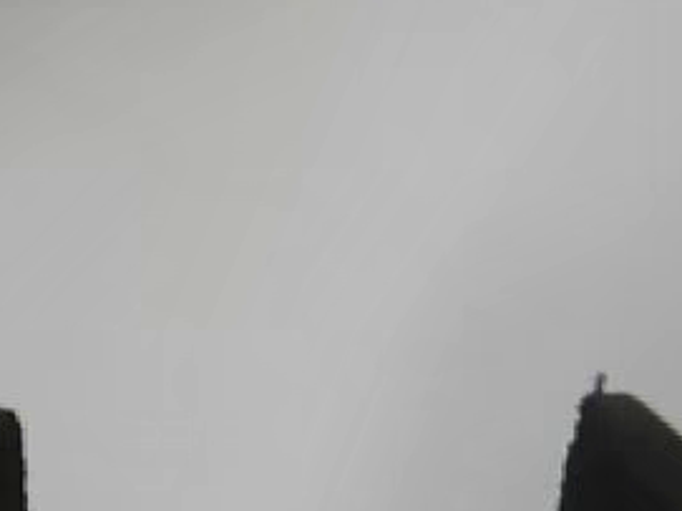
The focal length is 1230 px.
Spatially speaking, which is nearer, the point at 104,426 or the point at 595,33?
the point at 104,426

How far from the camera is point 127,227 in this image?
1.269 ft

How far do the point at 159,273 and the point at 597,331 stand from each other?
0.435 feet

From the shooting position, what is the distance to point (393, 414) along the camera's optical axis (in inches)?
13.93

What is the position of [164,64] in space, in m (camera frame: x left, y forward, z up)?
(0.060, 0.415, 0.065)

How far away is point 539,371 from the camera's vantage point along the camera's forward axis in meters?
0.358

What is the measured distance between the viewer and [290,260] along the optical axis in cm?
37.8

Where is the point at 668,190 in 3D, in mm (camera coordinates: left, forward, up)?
(-100, 382, 20)

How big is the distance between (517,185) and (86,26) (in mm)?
158

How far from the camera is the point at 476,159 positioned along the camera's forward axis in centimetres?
39.1

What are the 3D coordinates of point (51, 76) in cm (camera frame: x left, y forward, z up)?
(9.8, 41.6, 6.1)

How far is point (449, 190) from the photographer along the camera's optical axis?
386 millimetres

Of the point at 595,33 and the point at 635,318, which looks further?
the point at 595,33

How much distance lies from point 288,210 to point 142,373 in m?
0.069

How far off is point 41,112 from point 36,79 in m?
0.014

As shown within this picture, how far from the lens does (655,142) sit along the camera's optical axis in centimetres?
39.0

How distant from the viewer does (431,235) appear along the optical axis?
14.93 inches

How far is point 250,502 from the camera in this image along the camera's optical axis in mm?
344

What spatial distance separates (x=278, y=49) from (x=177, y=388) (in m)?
0.124

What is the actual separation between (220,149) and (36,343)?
0.279ft
